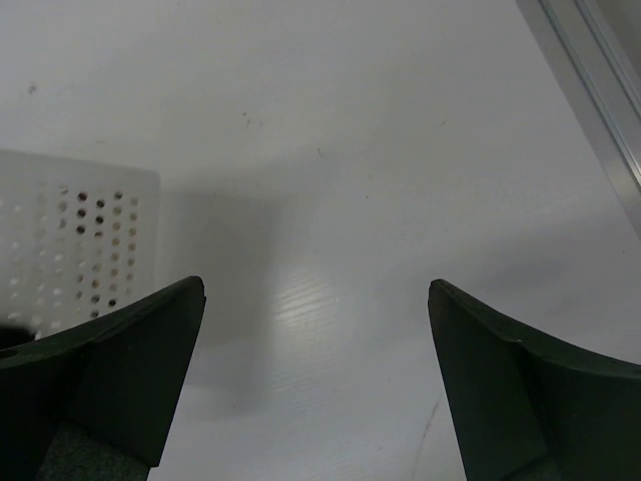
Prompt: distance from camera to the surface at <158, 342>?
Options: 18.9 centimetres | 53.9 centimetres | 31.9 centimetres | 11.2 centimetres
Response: 11.2 centimetres

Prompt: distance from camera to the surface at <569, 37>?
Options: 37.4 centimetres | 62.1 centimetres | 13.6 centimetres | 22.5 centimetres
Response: 37.4 centimetres

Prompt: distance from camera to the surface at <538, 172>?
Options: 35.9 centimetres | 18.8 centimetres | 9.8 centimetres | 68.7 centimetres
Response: 35.9 centimetres

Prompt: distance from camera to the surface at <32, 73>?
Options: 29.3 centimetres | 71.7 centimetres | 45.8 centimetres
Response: 45.8 centimetres

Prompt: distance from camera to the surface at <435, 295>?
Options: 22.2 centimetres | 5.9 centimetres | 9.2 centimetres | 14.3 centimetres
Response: 14.3 centimetres

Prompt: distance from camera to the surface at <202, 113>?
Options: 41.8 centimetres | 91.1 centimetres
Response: 41.8 centimetres

